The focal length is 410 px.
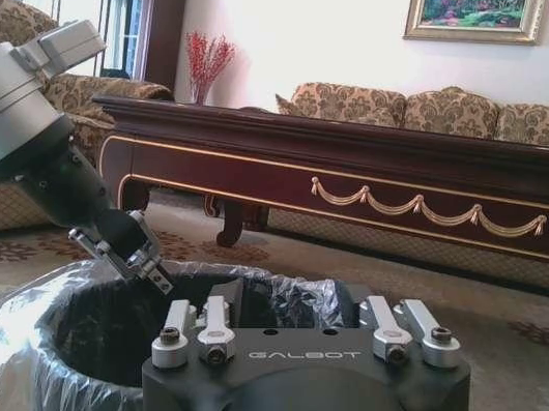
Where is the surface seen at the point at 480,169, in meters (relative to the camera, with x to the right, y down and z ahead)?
(0.396, -0.070, 0.782)

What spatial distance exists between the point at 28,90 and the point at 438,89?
9.351ft

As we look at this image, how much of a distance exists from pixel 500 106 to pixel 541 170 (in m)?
1.939

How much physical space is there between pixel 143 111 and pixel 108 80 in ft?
3.377

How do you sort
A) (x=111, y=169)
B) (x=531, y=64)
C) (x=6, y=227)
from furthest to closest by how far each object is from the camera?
1. (x=531, y=64)
2. (x=6, y=227)
3. (x=111, y=169)

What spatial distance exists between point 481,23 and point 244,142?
7.885 ft

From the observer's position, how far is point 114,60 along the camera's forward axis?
3.229m

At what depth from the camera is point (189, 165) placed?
1.015 meters

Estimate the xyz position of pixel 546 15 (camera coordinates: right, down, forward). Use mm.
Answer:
(1675, -1176, 2482)

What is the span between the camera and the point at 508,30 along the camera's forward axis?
100.56 inches

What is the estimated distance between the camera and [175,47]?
3.336 m

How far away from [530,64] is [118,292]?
2956mm

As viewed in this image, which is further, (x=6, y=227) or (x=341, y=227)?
(x=341, y=227)

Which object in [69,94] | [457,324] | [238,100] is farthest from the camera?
[238,100]

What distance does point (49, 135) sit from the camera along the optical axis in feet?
0.914

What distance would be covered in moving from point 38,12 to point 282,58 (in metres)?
1.675

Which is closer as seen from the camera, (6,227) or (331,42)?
(6,227)

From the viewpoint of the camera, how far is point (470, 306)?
1.459 meters

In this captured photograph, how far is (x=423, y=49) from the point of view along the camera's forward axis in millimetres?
2741

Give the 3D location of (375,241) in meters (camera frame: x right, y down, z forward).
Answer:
(0.493, 0.177, 1.998)

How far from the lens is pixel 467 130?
2371 mm

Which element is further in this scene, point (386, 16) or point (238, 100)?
point (238, 100)

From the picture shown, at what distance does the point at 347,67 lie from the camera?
292.5 centimetres
